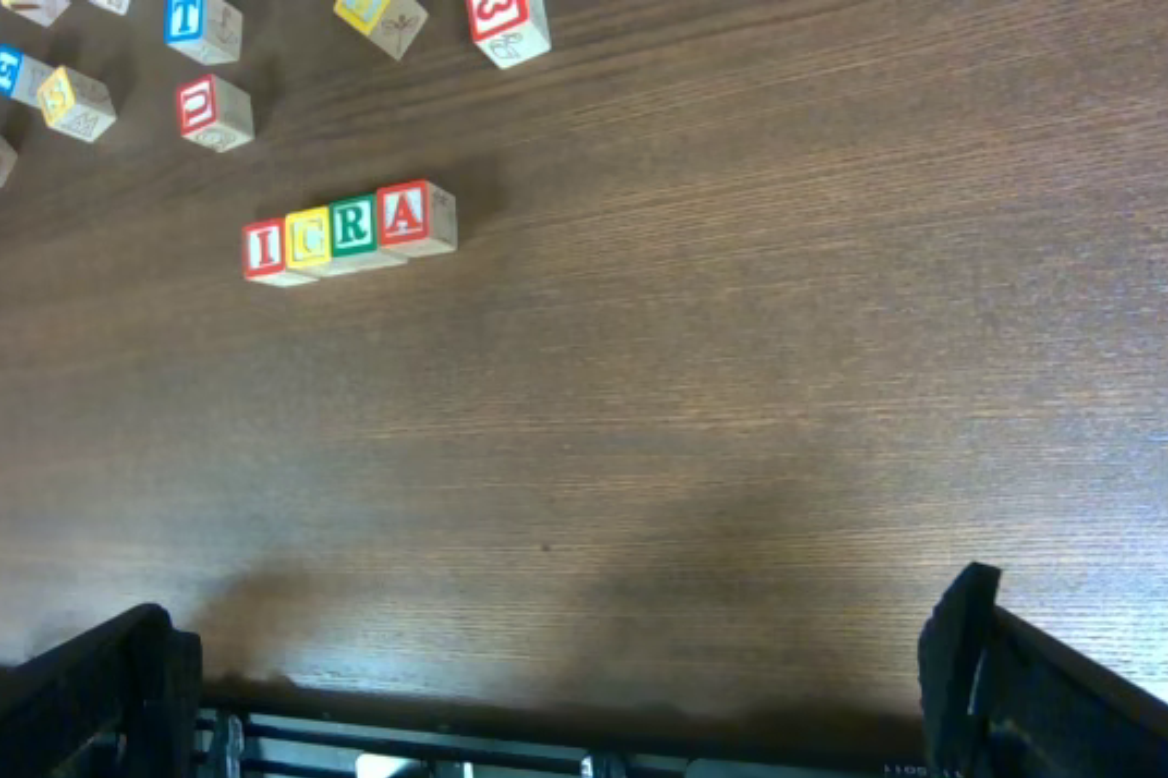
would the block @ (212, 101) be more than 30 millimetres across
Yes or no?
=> yes
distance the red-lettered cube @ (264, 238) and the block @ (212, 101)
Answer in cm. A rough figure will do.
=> ~9 centimetres
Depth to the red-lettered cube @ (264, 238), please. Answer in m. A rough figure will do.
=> ~0.39 metres
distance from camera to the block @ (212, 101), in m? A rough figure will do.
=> ~0.41 metres
